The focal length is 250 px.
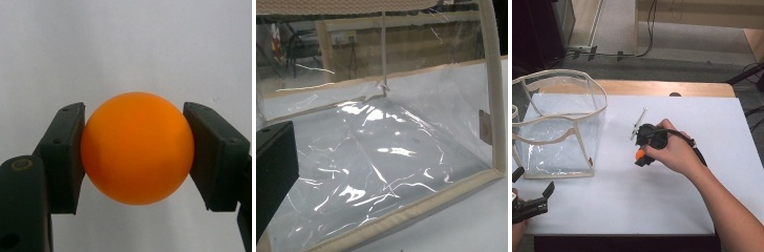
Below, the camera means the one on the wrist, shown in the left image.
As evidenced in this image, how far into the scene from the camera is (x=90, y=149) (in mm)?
86

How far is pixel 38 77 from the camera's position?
6.50 inches

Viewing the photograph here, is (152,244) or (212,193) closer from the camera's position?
(212,193)

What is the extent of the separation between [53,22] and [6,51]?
0.04 meters

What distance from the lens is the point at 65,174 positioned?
75mm

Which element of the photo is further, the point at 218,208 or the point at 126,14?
the point at 126,14

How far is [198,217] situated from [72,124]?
115 millimetres

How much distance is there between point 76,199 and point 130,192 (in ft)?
0.06

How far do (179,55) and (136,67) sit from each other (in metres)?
0.03

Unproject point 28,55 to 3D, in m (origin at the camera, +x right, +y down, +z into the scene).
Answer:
(-0.066, -0.048, 0.165)

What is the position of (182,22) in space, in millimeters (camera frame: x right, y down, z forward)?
(36, -68, 162)

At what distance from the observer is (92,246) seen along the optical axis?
0.16 m

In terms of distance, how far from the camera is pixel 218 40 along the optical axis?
0.528 feet

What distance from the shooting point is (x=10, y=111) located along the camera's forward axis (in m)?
0.17

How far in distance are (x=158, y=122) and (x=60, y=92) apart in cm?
10.1

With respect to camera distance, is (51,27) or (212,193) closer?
(212,193)

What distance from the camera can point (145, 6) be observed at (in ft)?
0.53

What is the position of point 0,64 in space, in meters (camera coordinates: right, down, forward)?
(-0.086, -0.043, 0.166)

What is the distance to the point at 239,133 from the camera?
80mm

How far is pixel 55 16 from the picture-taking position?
0.541ft
